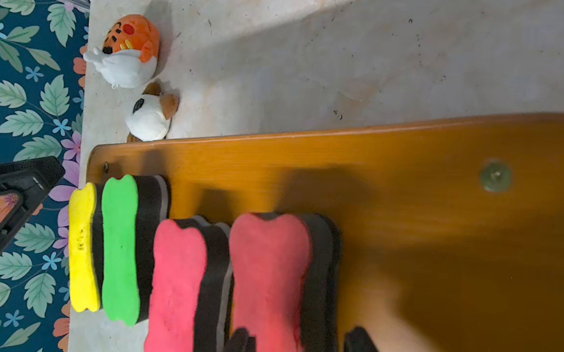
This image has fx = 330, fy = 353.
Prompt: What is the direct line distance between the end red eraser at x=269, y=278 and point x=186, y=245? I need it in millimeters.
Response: approx. 51 millimeters

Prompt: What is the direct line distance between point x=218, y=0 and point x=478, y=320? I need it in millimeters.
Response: approx. 405 millimeters

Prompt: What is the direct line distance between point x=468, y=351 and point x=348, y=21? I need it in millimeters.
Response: approx. 256 millimeters

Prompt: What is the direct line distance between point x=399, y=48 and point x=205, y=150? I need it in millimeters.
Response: approx. 177 millimeters

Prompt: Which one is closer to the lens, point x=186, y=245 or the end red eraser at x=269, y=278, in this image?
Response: the end red eraser at x=269, y=278

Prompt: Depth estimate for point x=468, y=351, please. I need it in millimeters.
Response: approx. 93 millimeters

